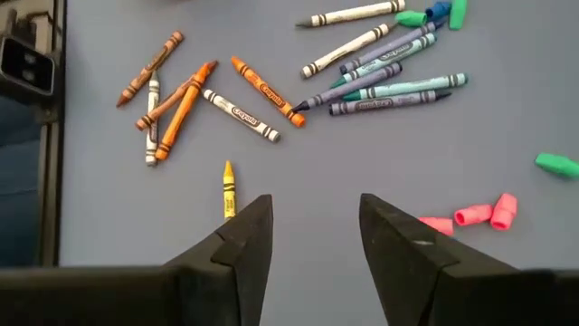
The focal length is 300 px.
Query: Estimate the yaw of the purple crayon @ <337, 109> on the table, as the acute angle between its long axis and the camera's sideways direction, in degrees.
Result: 4°
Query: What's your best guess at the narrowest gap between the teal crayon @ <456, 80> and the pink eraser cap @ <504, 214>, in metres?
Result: 0.082 m
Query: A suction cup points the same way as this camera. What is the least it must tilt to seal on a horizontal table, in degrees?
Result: 17°
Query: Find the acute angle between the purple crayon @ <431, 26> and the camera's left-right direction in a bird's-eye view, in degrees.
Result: 23°
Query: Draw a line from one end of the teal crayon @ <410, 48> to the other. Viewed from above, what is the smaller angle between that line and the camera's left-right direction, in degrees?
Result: 24°
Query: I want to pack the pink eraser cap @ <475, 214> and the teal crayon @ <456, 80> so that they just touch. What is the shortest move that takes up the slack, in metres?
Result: 0.086 m
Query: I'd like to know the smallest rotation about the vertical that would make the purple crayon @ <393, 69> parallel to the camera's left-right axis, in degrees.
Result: 22°
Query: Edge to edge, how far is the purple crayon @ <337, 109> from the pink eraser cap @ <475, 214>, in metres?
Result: 0.079 m
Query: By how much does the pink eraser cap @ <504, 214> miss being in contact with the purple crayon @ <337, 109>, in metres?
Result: 0.078 m
